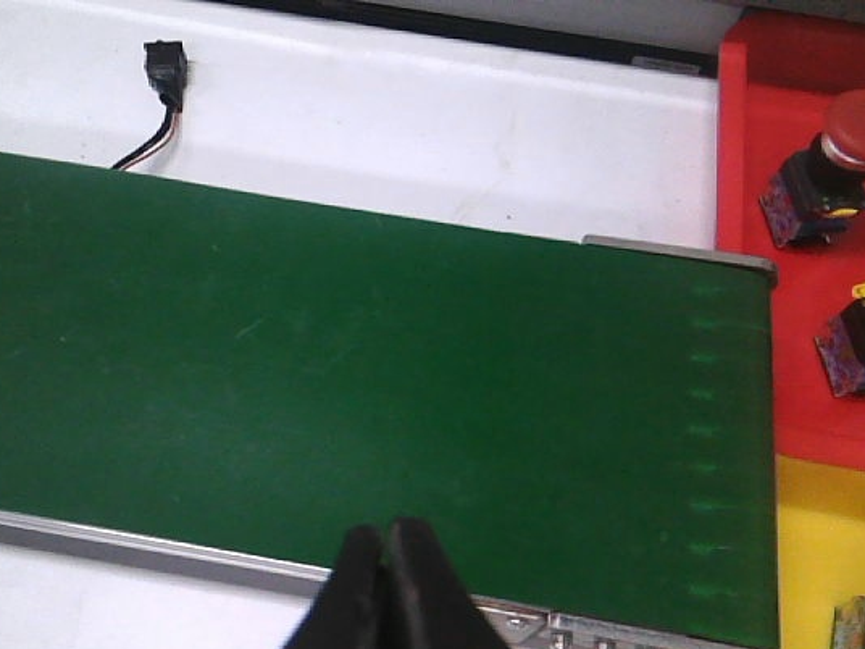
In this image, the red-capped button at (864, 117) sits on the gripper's right.
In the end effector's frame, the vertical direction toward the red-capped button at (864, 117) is up.
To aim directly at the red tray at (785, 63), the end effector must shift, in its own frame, up.
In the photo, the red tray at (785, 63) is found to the right of the gripper.
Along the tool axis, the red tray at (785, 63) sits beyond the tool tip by 36.9 centimeters.
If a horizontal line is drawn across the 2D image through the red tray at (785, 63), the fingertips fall below it.
